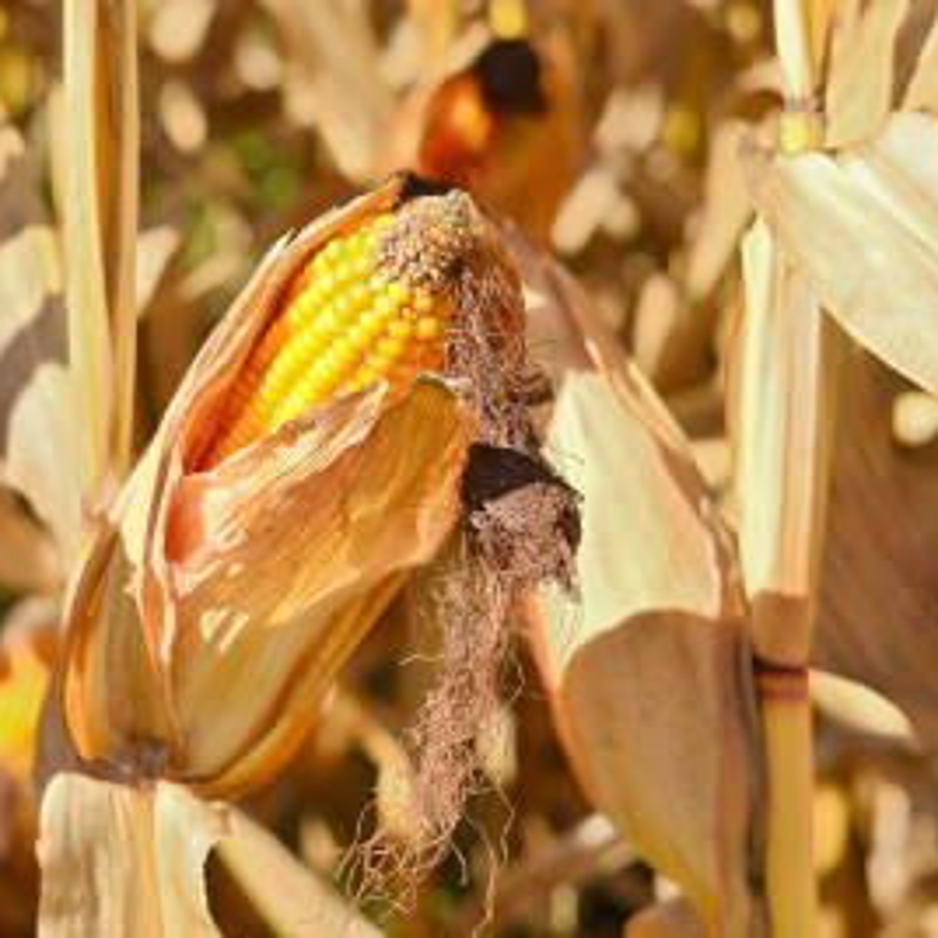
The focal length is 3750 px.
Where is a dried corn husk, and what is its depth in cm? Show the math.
Pixel: (267, 544)
Opposite edges: (120, 761), (484, 222)
Apparent span = sqrt((484 - 120)^2 + (761 - 222)^2) = 650 px
Physical span: about 20.4 cm
Depth = focal length * physical span / apparent span = 3750 * 20.4 / 650 = 117.7 cm
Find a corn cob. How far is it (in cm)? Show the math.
Pixel: (351, 323)
Opposite edges: (208, 463), (460, 201)
Apparent span = sqrt((460 - 208)^2 + (463 - 201)^2) = 364 px
Physical span: about 10.8 cm
Depth = focal length * physical span / apparent span = 3750 * 10.8 / 364 = 111.3 cm
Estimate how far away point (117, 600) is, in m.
1.185
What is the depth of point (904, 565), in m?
1.366
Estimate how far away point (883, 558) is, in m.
1.365
